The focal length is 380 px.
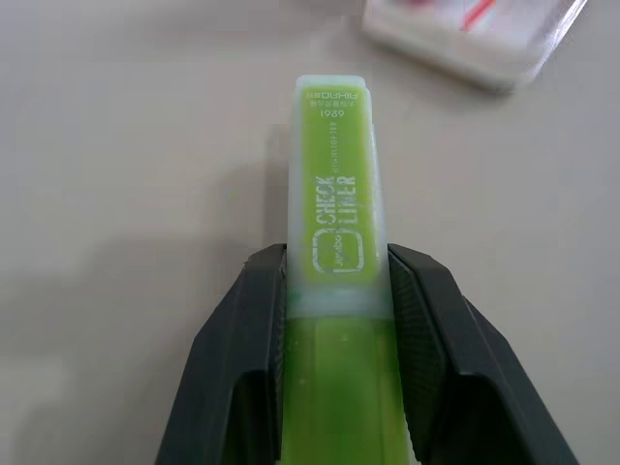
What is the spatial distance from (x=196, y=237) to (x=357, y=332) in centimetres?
6.0

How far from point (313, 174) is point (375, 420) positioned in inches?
2.28

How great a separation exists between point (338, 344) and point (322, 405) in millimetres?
12

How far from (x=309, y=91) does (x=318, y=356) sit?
77 millimetres

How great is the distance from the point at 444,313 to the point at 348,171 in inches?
1.81

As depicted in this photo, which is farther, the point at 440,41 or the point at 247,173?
the point at 440,41

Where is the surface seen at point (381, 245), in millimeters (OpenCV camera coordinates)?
(16, 3, 88)

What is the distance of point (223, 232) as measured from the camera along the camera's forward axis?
0.12 metres

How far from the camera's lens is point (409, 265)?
7.8 cm

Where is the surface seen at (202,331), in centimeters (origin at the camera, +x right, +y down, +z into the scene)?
(-1.7, 1.6, 6.3)

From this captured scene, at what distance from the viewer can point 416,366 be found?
0.07 meters

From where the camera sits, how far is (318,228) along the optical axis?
0.09 metres

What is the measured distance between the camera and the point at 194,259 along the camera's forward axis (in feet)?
0.36

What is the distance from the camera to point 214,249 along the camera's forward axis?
11.3cm

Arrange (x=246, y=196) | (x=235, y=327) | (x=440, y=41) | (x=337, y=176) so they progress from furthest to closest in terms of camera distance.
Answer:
(x=440, y=41) > (x=246, y=196) > (x=337, y=176) > (x=235, y=327)

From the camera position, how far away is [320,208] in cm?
9.2

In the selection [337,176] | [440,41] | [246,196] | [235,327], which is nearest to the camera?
[235,327]

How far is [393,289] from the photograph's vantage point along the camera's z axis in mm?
83

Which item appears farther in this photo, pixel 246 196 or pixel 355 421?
pixel 246 196

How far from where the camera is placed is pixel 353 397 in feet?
0.24

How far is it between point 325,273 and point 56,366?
2.78 inches

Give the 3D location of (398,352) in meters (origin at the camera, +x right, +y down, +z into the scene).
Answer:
(0.018, 0.024, 0.077)

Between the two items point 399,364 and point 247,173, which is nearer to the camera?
point 399,364
